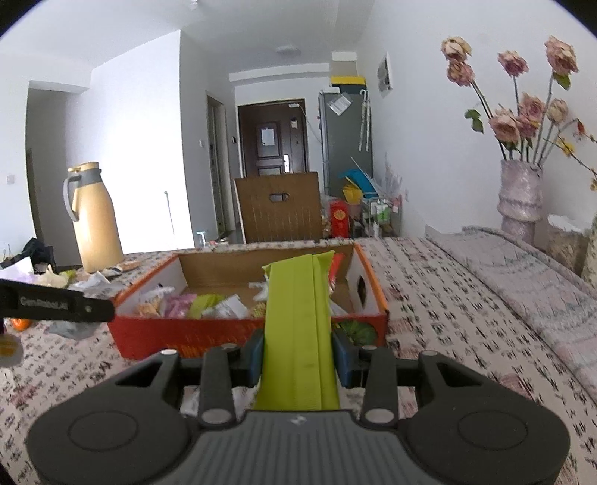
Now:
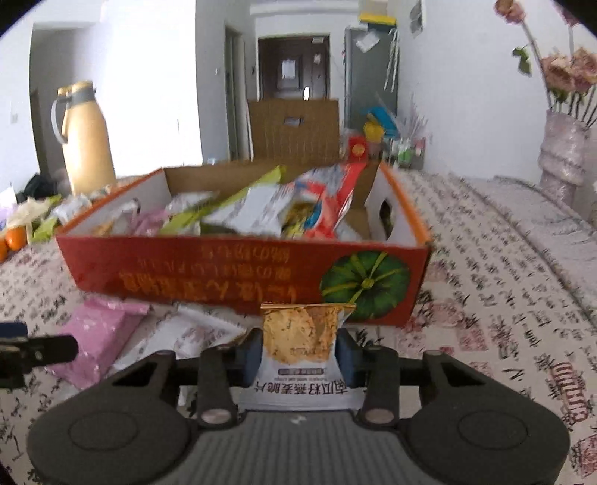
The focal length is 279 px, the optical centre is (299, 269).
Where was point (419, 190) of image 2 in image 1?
[392, 257]
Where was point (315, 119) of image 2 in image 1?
[297, 193]
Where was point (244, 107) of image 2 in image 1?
[228, 178]
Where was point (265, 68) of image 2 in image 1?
[246, 136]
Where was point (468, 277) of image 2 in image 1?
[429, 326]
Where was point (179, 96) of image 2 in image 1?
[167, 169]
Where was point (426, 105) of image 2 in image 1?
[399, 163]
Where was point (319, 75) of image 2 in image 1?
[297, 141]
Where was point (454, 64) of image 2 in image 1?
[420, 121]
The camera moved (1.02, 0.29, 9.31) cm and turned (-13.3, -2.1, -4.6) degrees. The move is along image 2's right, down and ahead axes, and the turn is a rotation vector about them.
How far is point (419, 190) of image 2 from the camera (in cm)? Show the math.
Match in image 1: (392, 257)
Lens distortion: too large to triangulate
Depth by eye ≈ 47.2 cm
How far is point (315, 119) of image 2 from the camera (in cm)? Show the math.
Match in image 1: (297, 193)
Lens distortion: too large to triangulate
Depth by eye ≈ 105.5 cm
